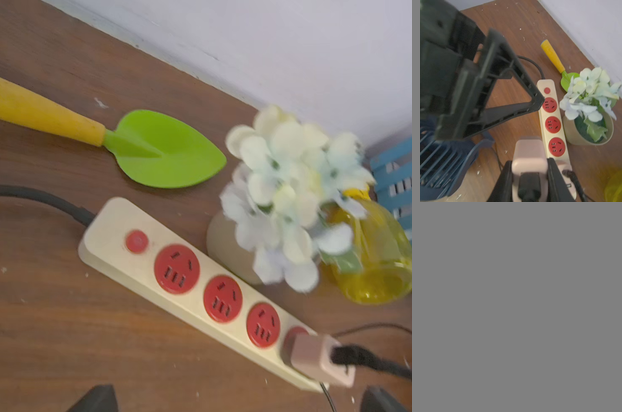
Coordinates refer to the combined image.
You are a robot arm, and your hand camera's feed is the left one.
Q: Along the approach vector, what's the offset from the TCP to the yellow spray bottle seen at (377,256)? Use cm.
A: Around 20 centimeters.
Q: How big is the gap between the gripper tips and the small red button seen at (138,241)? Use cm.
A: Around 15 centimeters.
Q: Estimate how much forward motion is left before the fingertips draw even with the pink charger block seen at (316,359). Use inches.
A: Around 4 inches.
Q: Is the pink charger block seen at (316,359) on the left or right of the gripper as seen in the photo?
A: Right.
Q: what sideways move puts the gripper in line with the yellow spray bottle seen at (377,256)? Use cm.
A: 15 centimeters right.
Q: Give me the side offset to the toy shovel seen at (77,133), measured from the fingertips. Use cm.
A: 13 centimeters left.
